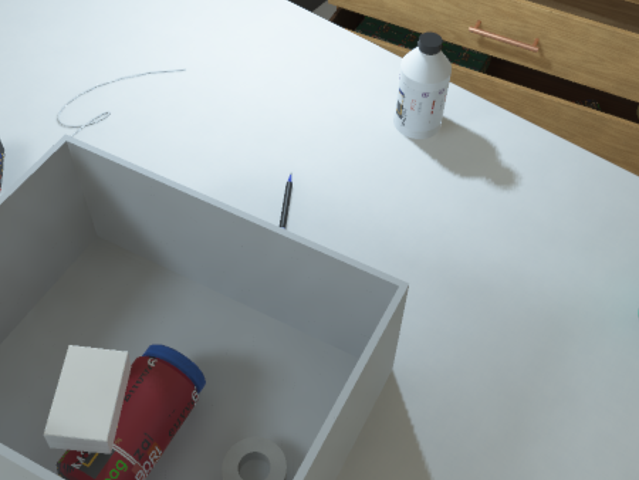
Along the optical axis, what's the offset from the point at column 16, row 459 to the jar at column 139, row 426? (Unit: centimetres) Reply in plain English.
=> Around 11.8 cm, I think.
Along the optical axis, what's the offset from the bottle at column 422, row 88 to the point at column 626, row 112? (Unit: centimetres) Reply in plain English.
=> Around 71.0 cm, I think.
Along the optical axis, what's the offset from the point at column 83, row 415 to the point at column 112, row 225? (Unit: centimetres) Reply in plain English.
=> Around 22.0 cm, I think.
Find out if the point at column 88, row 242 is farther than 50 cm from the camera
=> yes
i need the depth for the point at column 226, row 456
(Unit: centimetres) Reply in plain English.
=> 79.2 cm or so.
Judge whether the point at column 155, row 227 lies more than 200 cm away from the camera.
=> no
Could you work out the distance between the bottle at column 422, row 88 and the jar at column 139, row 426? (Unit: centimetres) Reply in plain English.
=> I get 54.4 cm.
Estimate, in the real 3D scene, the distance from the point at column 626, row 112 to the point at column 88, row 242. (Unit: centimetres) Reply in plain English.
=> About 125.9 cm.
